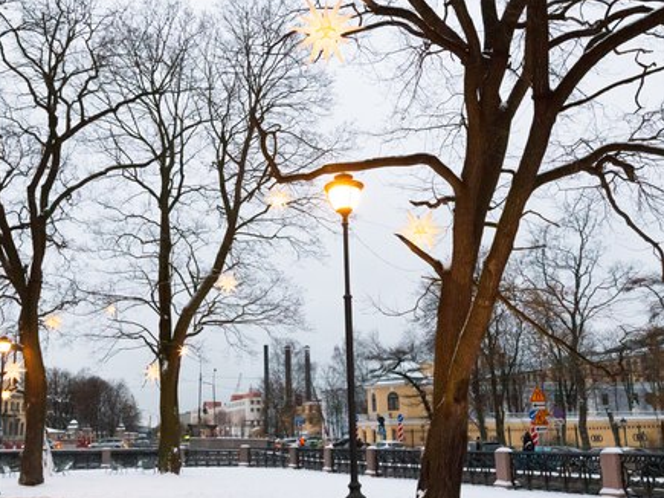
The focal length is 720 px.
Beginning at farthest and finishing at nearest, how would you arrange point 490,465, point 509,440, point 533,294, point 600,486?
point 509,440 → point 490,465 → point 600,486 → point 533,294

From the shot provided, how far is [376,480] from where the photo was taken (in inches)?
991

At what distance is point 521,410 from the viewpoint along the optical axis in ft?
219

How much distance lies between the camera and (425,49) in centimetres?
1365

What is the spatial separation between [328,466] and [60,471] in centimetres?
1214

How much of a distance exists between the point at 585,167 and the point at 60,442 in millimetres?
54115

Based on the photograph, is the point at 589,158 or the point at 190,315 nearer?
the point at 589,158

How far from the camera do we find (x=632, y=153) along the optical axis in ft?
46.5

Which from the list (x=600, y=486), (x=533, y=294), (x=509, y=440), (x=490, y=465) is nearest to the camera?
(x=533, y=294)

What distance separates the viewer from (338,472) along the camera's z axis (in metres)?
31.3

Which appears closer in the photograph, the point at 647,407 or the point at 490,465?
the point at 490,465

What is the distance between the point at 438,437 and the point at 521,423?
51.6 metres

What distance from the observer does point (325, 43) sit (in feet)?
27.6

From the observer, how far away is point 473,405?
171ft

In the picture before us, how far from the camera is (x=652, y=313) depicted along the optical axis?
36474 mm

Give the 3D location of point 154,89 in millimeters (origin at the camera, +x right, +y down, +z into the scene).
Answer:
(-6702, -6040, 26918)

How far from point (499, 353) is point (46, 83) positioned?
31990mm

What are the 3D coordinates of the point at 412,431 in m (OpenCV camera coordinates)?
(7.66, 17.41, 69.35)

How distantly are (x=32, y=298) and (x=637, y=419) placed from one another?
159 feet

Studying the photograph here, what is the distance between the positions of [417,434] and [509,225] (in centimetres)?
6297

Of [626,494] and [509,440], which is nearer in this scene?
[626,494]

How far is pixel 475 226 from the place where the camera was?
1353 centimetres

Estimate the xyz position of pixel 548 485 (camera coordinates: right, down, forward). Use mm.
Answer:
(6302, 6892, 21525)
